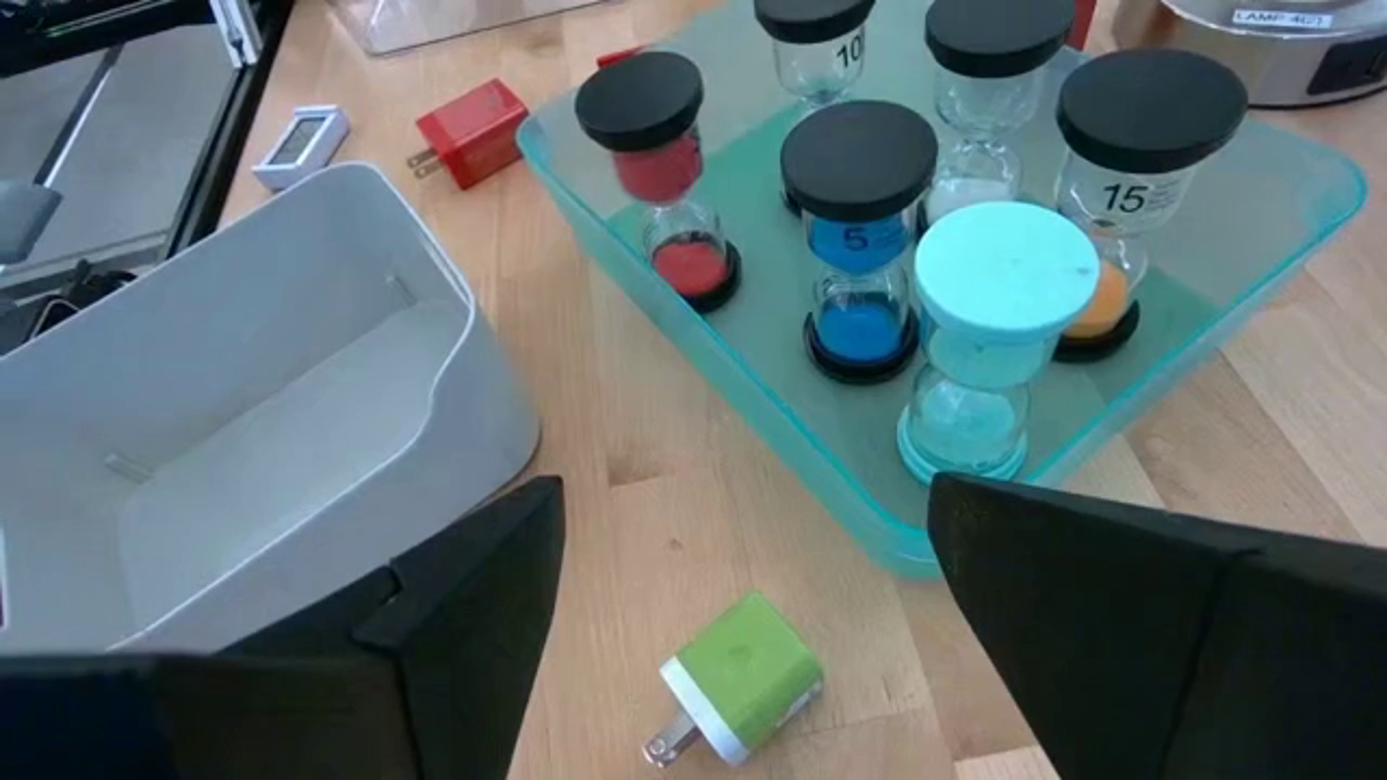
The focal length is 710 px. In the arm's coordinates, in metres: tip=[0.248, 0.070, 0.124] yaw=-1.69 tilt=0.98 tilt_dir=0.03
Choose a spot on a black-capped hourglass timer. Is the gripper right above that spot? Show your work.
Black-capped hourglass timer: at (638, 100)
Going straight down, the gripper lands at: (815, 671)
Offset right in the picture ≈ -0.039 m
Offset up in the picture ≈ 0.174 m
Picture right, in the arm's axes = (cos(yaw), sin(yaw)) = (cos(-1.69), sin(-1.69)) = (-0.119, -0.993)
Picture up, in the arm's axes = (-sin(yaw), cos(yaw)) = (0.993, -0.119)
Move = offset right × picture right + offset up × picture up = -0.039 × (-0.119, -0.993) + 0.174 × (0.993, -0.119) = (0.177, 0.018) m
New position = tip + move = (0.248, 0.070) + (0.177, 0.018) = (0.425, 0.088) m
Distance to move = √(0.177² + 0.018²) = 0.178 m
Lined up (within 0.02 m)? 0.178 ≥ 0.02, so no
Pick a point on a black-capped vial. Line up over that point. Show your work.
Black-capped vial: at (859, 150)
Going straight down, the gripper lands at: (815, 671)
Offset right in the picture ≈ 0.031 m
Offset up in the picture ≈ 0.132 m
Picture right, in the arm's axes = (cos(yaw), sin(yaw)) = (cos(-1.69), sin(-1.69)) = (-0.119, -0.993)
Picture up, in the arm's axes = (-sin(yaw), cos(yaw)) = (0.993, -0.119)
Move = offset right × picture right + offset up × picture up = 0.031 × (-0.119, -0.993) + 0.132 × (0.993, -0.119) = (0.127, -0.046) m
New position = tip + move = (0.248, 0.070) + (0.127, -0.046) = (0.375, 0.024) m
Distance to move = √(0.127² + (-0.046)²) = 0.135 m
Lined up already (within 0.02 m)? 0.135 ≥ 0.02, so no
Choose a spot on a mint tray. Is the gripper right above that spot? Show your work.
Mint tray: at (1279, 191)
Going straight down, the gripper lands at: (815, 671)
Offset right in the picture ≈ 0.166 m
Offset up in the picture ≈ 0.137 m
Picture right, in the arm's axes = (cos(yaw), sin(yaw)) = (cos(-1.69), sin(-1.69)) = (-0.119, -0.993)
Picture up, in the arm's axes = (-sin(yaw), cos(yaw)) = (0.993, -0.119)
Move = offset right × picture right + offset up × picture up = 0.166 × (-0.119, -0.993) + 0.137 × (0.993, -0.119) = (0.116, -0.181) m
New position = tip + move = (0.248, 0.070) + (0.116, -0.181) = (0.364, -0.111) m
Distance to move = √(0.116² + (-0.181)²) = 0.215 m
Lined up (within 0.02 m)? 0.215 ≥ 0.02, so no
